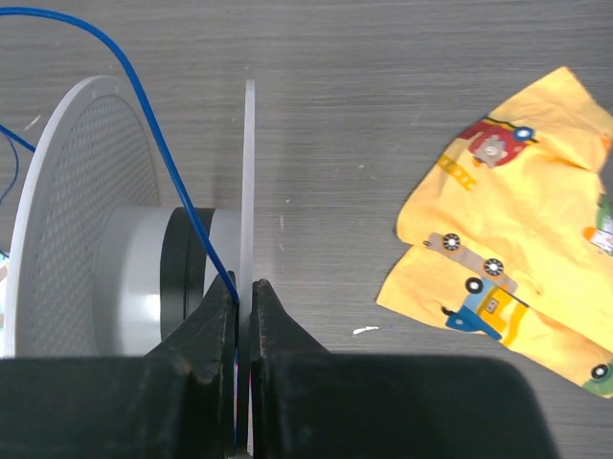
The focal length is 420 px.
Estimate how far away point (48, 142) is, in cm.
12.7
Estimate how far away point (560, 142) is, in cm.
39.0
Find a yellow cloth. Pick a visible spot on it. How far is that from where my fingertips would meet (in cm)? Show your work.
Where the fingertips would meet: pixel (245, 285), depth: about 14.9 cm
Yellow cloth: pixel (508, 273), depth: about 42.0 cm
Forward = object depth - fingertip depth = 42.0 - 14.9 = 27.1 cm
Right of the fingertips: about 26.3 cm
Down from the fingertips: about 2.1 cm
Straight-line distance = sqrt(forward^2 + right^2 + down^2) = sqrt(27.1^2 + 26.3^2 + 2.1^2) = 37.8 cm
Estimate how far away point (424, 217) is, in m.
0.436
